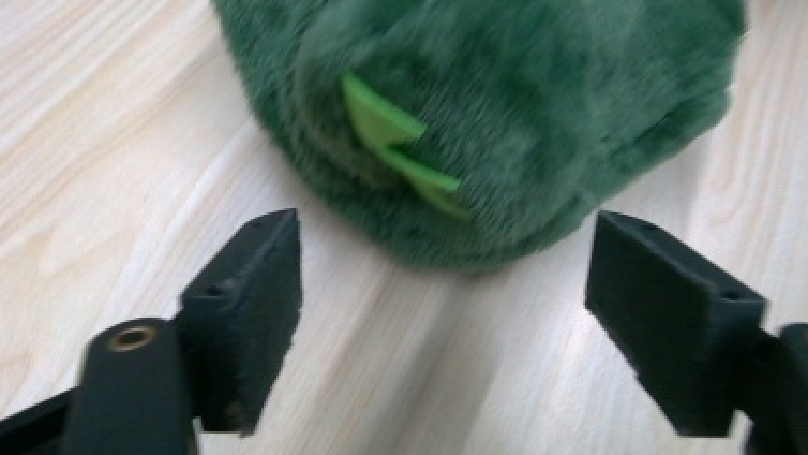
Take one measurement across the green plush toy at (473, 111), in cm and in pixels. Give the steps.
Actual size: about 13.3 cm
Opposite edges: (256, 111), (723, 111)
Apparent size = 723 - 256 = 467 px
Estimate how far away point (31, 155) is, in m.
0.152
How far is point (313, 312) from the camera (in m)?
0.137
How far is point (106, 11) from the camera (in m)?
0.181
